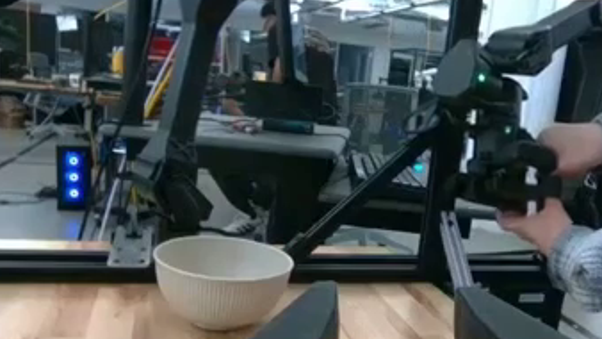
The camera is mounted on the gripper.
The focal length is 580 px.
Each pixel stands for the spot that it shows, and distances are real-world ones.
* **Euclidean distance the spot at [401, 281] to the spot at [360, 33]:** 3.95 meters
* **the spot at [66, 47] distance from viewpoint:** 4.32 meters
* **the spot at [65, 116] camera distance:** 4.62 meters
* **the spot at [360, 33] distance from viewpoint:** 4.58 meters
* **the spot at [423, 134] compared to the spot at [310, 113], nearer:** the spot at [423, 134]
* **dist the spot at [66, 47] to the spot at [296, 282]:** 4.03 meters
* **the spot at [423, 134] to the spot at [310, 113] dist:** 0.63 meters
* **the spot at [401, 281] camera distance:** 0.84 meters
